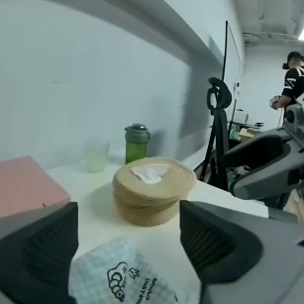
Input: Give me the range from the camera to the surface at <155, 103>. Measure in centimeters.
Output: ~91.8 centimeters
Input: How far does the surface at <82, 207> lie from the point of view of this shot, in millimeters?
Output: ~323 millimeters
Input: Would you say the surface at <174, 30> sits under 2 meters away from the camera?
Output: yes
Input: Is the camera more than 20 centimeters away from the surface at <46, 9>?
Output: yes
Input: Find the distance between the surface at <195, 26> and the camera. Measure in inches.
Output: ~30.2 inches
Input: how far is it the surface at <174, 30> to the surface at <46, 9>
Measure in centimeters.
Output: ~78.7 centimeters
